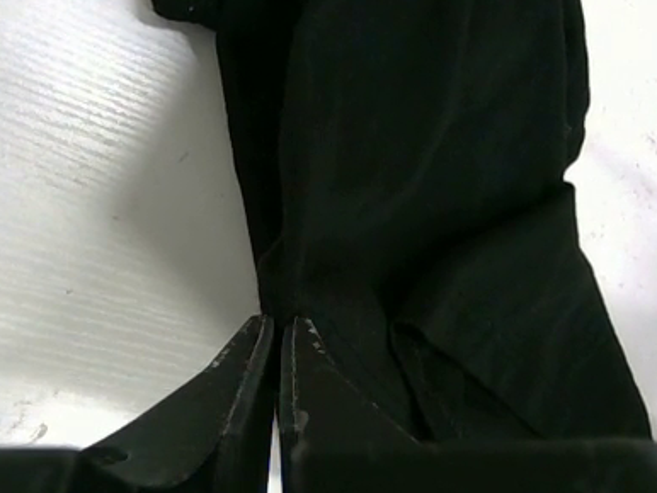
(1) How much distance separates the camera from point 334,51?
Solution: 9.7 in
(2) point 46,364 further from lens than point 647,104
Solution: no
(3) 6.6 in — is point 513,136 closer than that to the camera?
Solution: no
